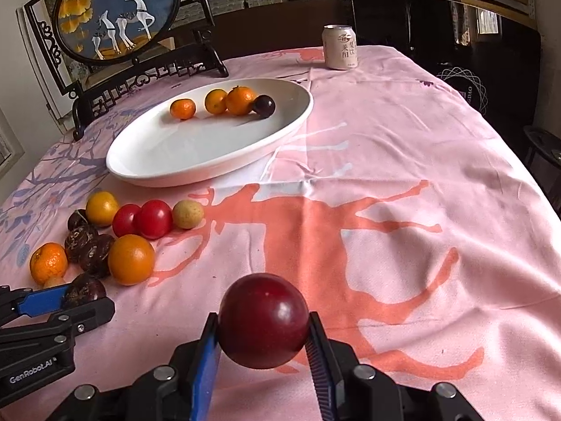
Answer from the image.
Input: To crop away whatever lies beyond the smooth orange fruit at pixel (132, 254), on the side opposite the glossy dark red plum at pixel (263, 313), which edge of the image would you trim, right or left?
Output: Left.
Input: Moving the smooth orange citrus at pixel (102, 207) only sideways to close the gap with the glossy dark red plum, does it go left or right?
Output: Right.
Input: If a grayscale depth render shows close things white and distant things black, which would be whiter, the glossy dark red plum or the smooth orange citrus?
Output: The glossy dark red plum.
Input: If the robot turns its camera a little to the left, does the smooth orange citrus move toward the middle of the view?
Output: Yes.
Input: Suppose the gripper picks items starting from the bottom of the frame and working up. Which of the smooth orange citrus or the glossy dark red plum does it pick first?
Output: The glossy dark red plum.
